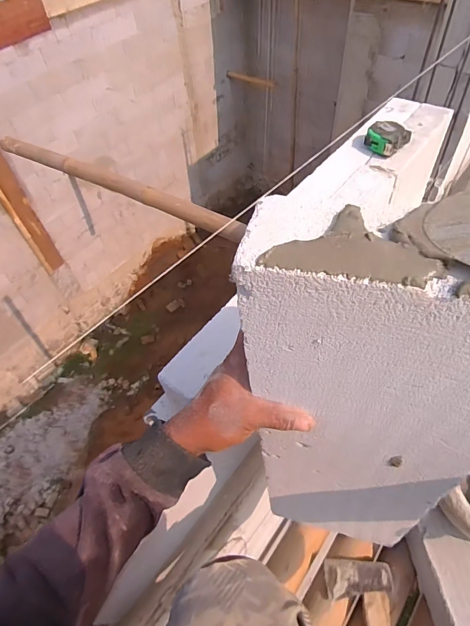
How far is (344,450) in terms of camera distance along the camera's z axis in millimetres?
395

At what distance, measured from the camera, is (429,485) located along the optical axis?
39.4 cm

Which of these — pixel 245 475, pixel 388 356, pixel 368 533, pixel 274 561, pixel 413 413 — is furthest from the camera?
pixel 245 475

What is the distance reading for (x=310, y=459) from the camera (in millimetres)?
438

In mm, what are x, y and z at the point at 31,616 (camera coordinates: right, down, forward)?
(-155, 232, 300)

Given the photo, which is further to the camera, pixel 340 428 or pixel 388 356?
pixel 340 428

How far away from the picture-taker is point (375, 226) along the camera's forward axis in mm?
232

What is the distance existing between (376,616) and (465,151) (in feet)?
4.356

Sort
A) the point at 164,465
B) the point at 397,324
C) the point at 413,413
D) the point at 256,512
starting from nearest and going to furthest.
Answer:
the point at 397,324 → the point at 413,413 → the point at 164,465 → the point at 256,512

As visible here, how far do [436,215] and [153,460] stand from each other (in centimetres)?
28.9

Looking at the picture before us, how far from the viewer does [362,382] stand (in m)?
0.283

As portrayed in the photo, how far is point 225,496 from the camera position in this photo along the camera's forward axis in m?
0.890

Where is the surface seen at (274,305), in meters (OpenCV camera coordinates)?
(0.025, -0.005, 0.241)

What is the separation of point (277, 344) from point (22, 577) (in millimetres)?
271

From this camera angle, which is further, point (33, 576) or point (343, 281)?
point (33, 576)

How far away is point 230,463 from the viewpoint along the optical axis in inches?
31.29

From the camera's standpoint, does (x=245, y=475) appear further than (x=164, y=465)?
Yes

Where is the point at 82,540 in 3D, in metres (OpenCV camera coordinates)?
(-0.122, 0.183, 0.313)

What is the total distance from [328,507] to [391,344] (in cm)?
40.9

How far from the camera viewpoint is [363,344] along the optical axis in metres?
0.249

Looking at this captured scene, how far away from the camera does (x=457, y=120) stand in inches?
41.22

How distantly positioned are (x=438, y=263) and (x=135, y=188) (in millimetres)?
1463

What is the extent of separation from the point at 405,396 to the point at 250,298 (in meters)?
0.140
